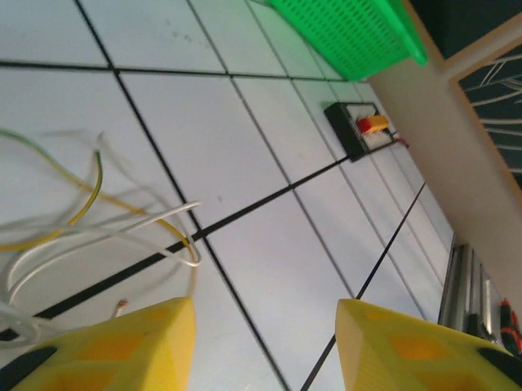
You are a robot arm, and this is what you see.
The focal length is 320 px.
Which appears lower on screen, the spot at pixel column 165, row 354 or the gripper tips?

In the 2D image, the spot at pixel column 165, row 354 appears lower than the gripper tips.

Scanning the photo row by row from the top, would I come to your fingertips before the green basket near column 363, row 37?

No.

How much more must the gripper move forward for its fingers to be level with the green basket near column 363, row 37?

Around 14.3 inches to go.

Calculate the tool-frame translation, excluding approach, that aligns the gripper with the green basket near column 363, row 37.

To line the gripper up with the green basket near column 363, row 37 in its own frame, it should move 4.8 inches to the right and 2.9 inches up.

